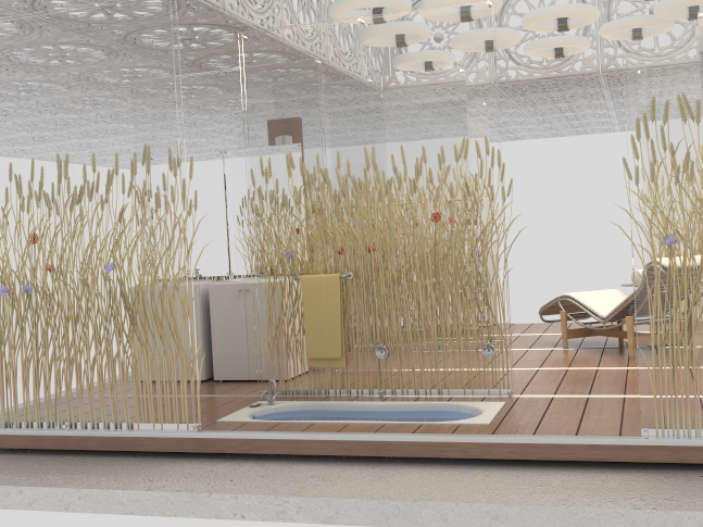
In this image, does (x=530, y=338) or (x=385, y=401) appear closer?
(x=385, y=401)

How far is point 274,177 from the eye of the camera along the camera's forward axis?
6803mm

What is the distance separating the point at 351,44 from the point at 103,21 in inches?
67.8

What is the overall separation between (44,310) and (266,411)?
5.26ft

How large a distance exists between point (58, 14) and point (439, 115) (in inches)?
99.4

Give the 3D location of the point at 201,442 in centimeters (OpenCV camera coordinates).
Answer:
(-89, 106, 569)

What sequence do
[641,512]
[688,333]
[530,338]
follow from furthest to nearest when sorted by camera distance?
[530,338] → [688,333] → [641,512]

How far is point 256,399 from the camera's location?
268 inches

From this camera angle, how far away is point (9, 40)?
234 inches

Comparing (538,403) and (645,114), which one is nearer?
(645,114)

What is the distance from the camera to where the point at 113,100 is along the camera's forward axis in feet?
18.9

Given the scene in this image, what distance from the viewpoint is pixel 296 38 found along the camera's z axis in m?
6.71

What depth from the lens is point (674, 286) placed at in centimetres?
488

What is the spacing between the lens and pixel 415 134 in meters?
6.50

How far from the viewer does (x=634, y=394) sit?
20.5ft

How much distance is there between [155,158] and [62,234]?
0.79m

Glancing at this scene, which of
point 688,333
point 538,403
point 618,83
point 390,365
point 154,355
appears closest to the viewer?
point 688,333

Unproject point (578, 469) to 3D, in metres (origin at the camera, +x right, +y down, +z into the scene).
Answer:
(1.18, 1.07, 5.07)

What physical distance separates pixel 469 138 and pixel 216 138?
2713 mm

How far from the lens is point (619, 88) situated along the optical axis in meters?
12.3

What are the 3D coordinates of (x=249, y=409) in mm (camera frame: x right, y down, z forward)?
(-679, 965, 6372)

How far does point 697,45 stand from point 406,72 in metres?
2.16
